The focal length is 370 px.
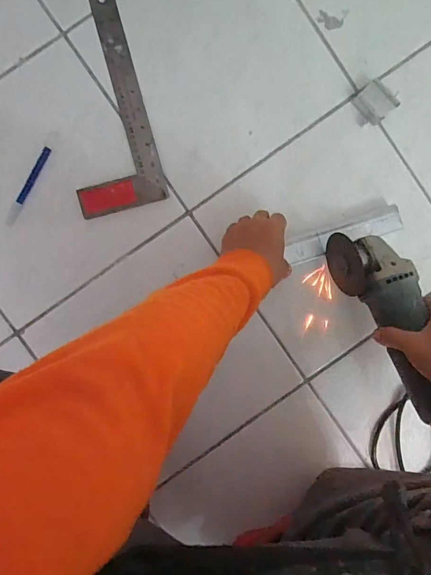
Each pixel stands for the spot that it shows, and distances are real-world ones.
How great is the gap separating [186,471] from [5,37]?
671 mm

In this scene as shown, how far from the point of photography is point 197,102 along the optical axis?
21.09 inches

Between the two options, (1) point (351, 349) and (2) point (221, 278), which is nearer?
(2) point (221, 278)

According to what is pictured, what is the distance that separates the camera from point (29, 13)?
543mm

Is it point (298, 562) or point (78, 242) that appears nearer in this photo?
point (298, 562)

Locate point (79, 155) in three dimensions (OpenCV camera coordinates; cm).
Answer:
(-19.1, -18.5, 53.8)

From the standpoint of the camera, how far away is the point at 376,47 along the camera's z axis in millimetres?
553

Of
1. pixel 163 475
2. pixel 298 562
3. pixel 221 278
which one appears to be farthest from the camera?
pixel 163 475

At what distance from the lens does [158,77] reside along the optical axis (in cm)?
53.7

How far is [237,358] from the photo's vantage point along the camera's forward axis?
54.4 cm

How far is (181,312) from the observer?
26.1 centimetres

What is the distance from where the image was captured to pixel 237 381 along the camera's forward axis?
0.545m

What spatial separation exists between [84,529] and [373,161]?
0.574 meters

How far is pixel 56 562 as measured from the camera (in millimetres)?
116

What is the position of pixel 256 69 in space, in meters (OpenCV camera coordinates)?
(0.059, -0.306, 0.540)

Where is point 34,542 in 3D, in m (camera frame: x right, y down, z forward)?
(-0.057, 0.080, 0.114)

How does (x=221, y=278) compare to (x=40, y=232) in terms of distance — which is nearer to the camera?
(x=221, y=278)

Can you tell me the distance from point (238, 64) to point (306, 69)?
10.0 centimetres

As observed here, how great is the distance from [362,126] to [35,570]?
23.97 inches

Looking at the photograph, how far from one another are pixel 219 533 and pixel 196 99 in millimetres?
624

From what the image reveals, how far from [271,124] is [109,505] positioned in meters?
0.529

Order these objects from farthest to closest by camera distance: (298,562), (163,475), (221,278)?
(163,475), (221,278), (298,562)

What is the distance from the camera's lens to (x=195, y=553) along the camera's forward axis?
168 mm
